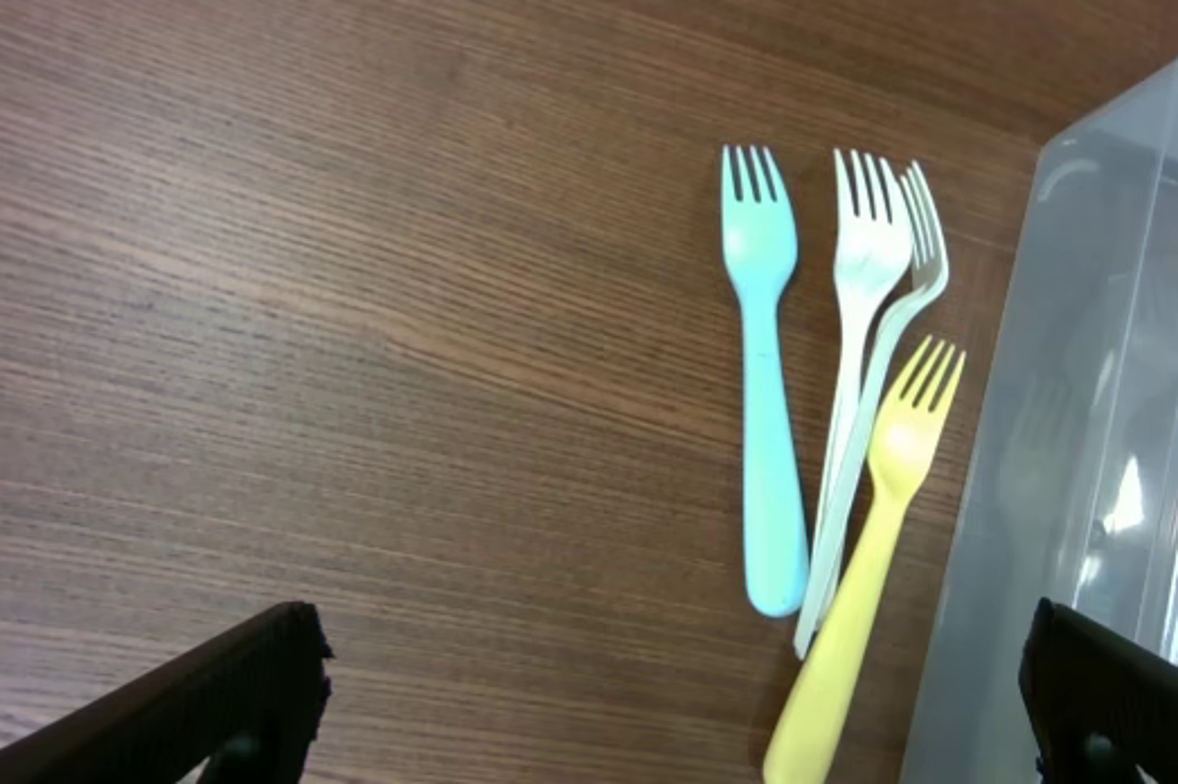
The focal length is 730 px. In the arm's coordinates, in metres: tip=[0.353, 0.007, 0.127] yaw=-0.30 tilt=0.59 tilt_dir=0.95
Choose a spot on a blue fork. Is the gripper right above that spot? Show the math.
Blue fork: at (757, 221)
Where the gripper would land: (581, 529)
Gap right in the image ≈ 0.054 m
Gap up in the image ≈ 0.102 m
Image right, in the arm's axes = (cos(yaw), sin(yaw)) = (cos(-0.30), sin(-0.30)) = (0.955, -0.296)
Image up, in the arm's axes = (-sin(yaw), cos(yaw)) = (0.296, 0.955)
Move = gap right · image right + gap up · image up = 0.054 · (0.955, -0.296) + 0.102 · (0.296, 0.955) = (0.082, 0.081) m
Target = tip + move = (0.353, 0.007) + (0.082, 0.081) = (0.435, 0.088) m
Distance to move = √(0.082² + 0.081²) = 0.115 m
Lined up (within 0.02 m)? 0.115 ≥ 0.02, so no
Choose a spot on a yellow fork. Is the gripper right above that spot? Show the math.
Yellow fork: at (917, 397)
Where the gripper would land: (581, 529)
Gap right in the image ≈ 0.116 m
Gap up in the image ≈ 0.045 m
Image right, in the arm's axes = (cos(yaw), sin(yaw)) = (cos(-0.30), sin(-0.30)) = (0.955, -0.296)
Image up, in the arm's axes = (-sin(yaw), cos(yaw)) = (0.296, 0.955)
Move = gap right · image right + gap up · image up = 0.116 · (0.955, -0.296) + 0.045 · (0.296, 0.955) = (0.124, 0.009) m
Target = tip + move = (0.353, 0.007) + (0.124, 0.009) = (0.477, 0.016) m
Distance to move = √(0.124² + 0.009²) = 0.124 m
Lined up (within 0.02 m)? 0.124 ≥ 0.02, so no
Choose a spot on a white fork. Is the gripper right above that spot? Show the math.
White fork: at (929, 242)
Where the gripper would land: (581, 529)
Gap right in the image ≈ 0.115 m
Gap up in the image ≈ 0.098 m
Image right, in the arm's axes = (cos(yaw), sin(yaw)) = (cos(-0.30), sin(-0.30)) = (0.955, -0.296)
Image up, in the arm's axes = (-sin(yaw), cos(yaw)) = (0.296, 0.955)
Move = gap right · image right + gap up · image up = 0.115 · (0.955, -0.296) + 0.098 · (0.296, 0.955) = (0.139, 0.060) m
Target = tip + move = (0.353, 0.007) + (0.139, 0.060) = (0.492, 0.067) m
Distance to move = √(0.139² + 0.060²) = 0.151 m
Lined up (within 0.02 m)? 0.151 ≥ 0.02, so no
